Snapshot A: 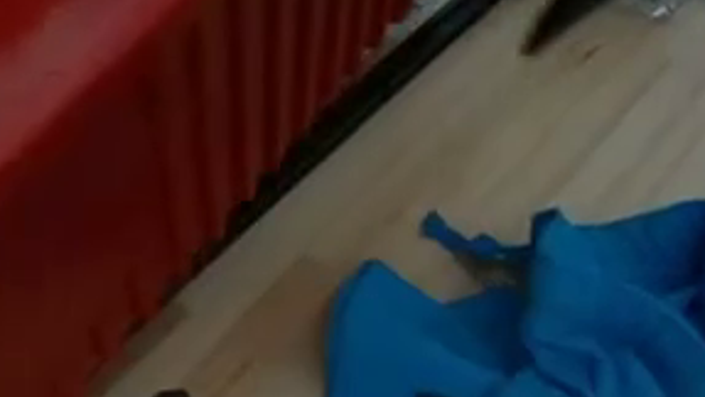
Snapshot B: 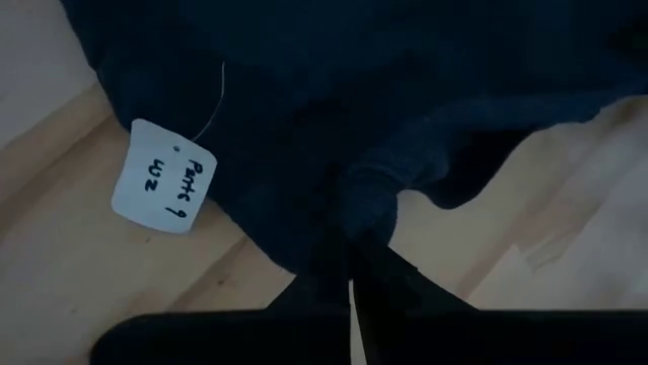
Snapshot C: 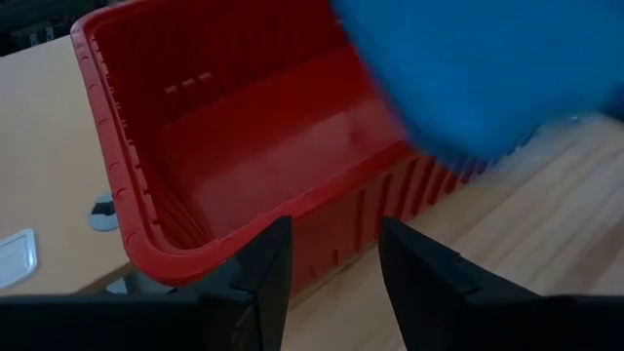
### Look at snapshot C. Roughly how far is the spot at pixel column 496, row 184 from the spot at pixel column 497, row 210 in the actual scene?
48 millimeters.

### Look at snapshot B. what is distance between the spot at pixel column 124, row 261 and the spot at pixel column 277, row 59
118 millimeters.

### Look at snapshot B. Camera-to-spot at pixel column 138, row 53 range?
142 millimeters.

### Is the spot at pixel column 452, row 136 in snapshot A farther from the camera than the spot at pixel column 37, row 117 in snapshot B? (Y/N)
Y.

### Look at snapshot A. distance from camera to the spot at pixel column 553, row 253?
429 millimeters.

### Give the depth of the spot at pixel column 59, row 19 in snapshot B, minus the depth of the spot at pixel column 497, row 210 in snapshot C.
-345 millimeters.

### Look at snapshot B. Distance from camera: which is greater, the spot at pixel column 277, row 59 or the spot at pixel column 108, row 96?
The spot at pixel column 277, row 59.

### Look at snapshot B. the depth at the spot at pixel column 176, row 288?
156 millimeters.

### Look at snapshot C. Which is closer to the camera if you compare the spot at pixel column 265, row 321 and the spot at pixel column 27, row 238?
The spot at pixel column 265, row 321.

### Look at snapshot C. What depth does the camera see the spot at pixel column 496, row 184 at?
502 millimeters.

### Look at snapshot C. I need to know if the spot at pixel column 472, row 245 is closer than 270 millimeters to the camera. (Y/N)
N.

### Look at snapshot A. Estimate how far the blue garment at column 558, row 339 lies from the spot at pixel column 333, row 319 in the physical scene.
120 millimeters.

